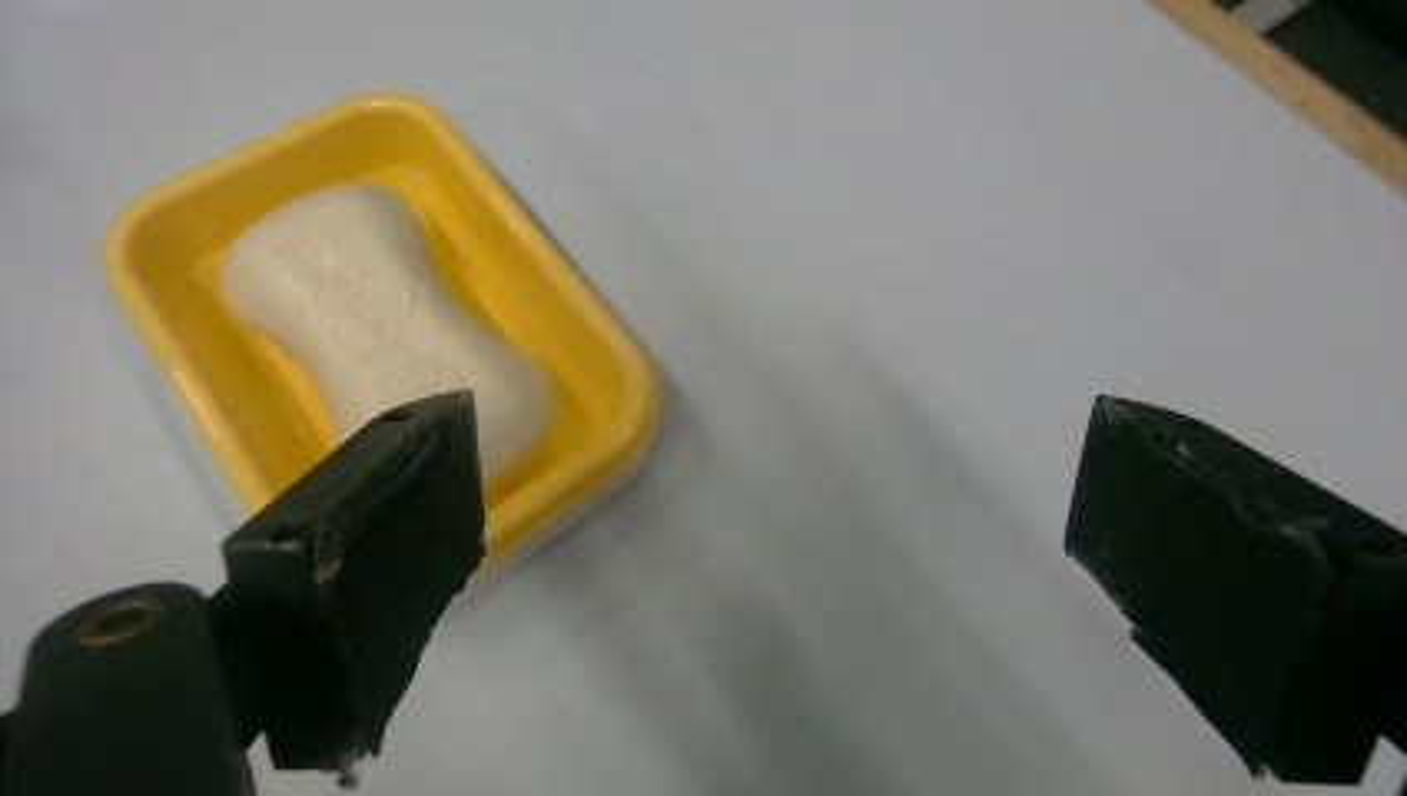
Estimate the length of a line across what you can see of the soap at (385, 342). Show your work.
Real size ≈ 3.8 cm
Edges: (323, 395), (447, 290)
Size in pixels = √((447 − 323)² + (395 − 290)²) = 162 px
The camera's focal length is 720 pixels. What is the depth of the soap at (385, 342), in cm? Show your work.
Depth = focal length × real size / size in pixels = 720 × 3.8 / 162 = 16.9 cm
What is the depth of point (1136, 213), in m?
0.26
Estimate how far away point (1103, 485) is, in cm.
8.6
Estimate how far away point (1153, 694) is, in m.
0.20
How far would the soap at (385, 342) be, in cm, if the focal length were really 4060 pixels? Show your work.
Depth = focal length × real size / size in pixels = 4060 × 3.8 / 162 = 95.2 cm
